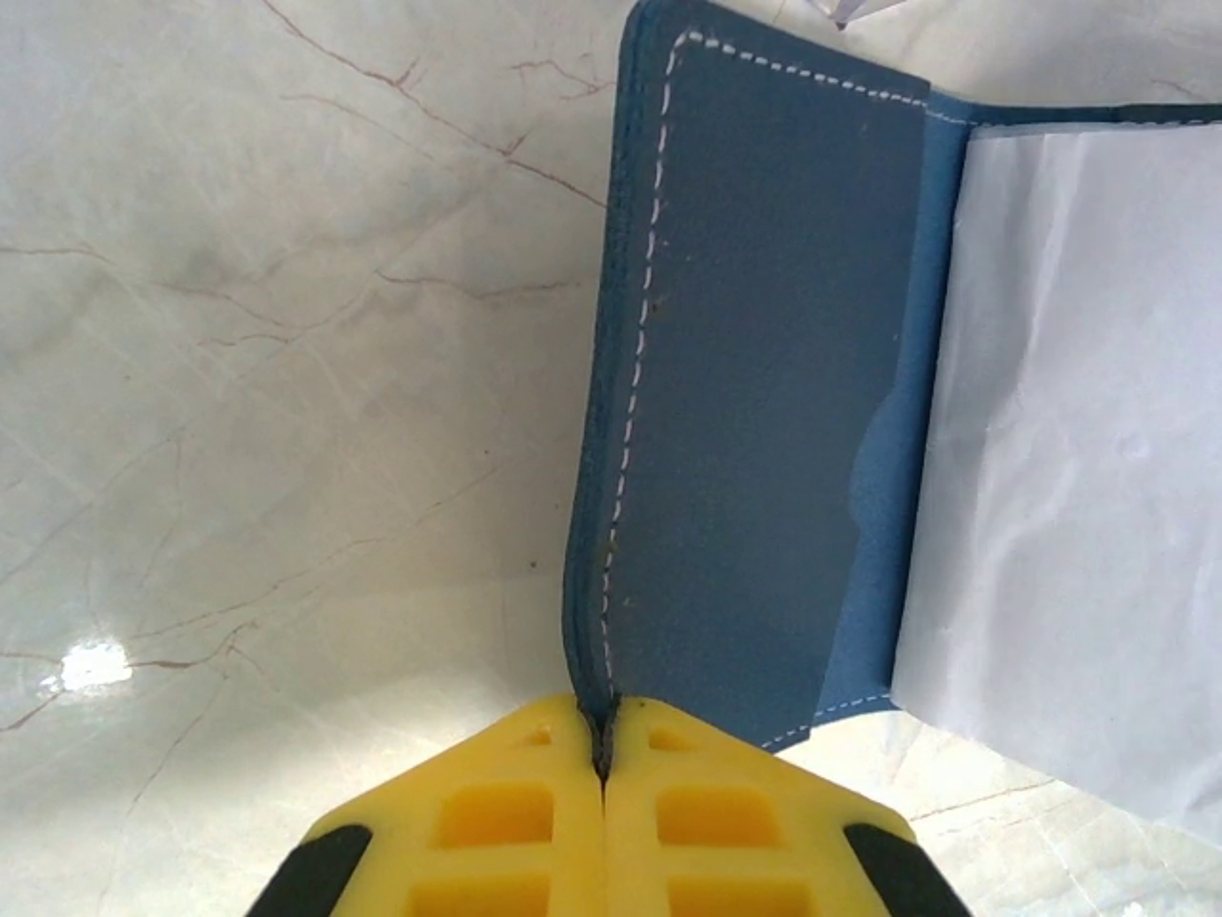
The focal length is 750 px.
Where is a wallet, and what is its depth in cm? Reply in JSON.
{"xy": [787, 170], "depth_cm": 10.0}
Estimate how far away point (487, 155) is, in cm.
9.2
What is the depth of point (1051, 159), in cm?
10.0
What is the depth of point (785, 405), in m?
0.109
